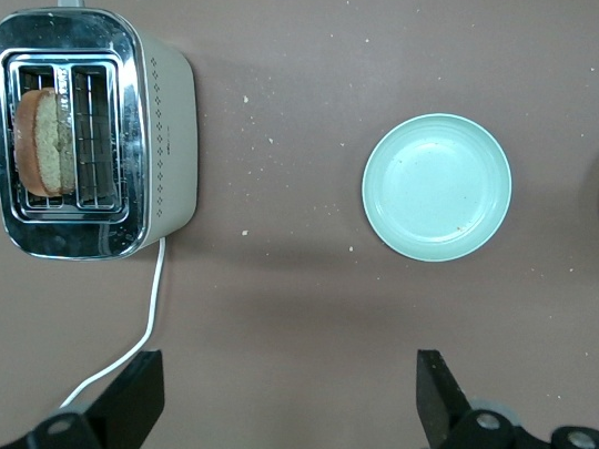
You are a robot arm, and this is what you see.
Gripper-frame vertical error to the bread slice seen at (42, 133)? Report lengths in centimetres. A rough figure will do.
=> It's 10 centimetres up.
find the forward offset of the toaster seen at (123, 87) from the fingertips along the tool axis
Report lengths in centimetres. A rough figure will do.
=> Estimated 26 centimetres.
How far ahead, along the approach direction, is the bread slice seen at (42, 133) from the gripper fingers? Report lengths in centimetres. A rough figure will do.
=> Around 24 centimetres to go.
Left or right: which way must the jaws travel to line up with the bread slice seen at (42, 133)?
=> Should be left.
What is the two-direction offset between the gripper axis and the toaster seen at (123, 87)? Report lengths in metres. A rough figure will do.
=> Move the gripper 0.18 metres to the left and 0.14 metres up.
